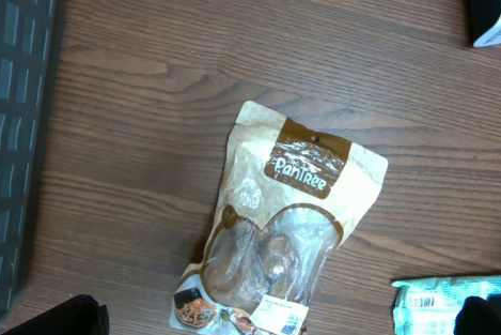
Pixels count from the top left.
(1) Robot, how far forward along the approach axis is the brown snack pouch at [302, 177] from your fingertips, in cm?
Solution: 23.5
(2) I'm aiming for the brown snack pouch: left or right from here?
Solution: right
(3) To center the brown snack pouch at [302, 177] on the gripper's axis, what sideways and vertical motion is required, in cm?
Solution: right: 3.2 / down: 6.0
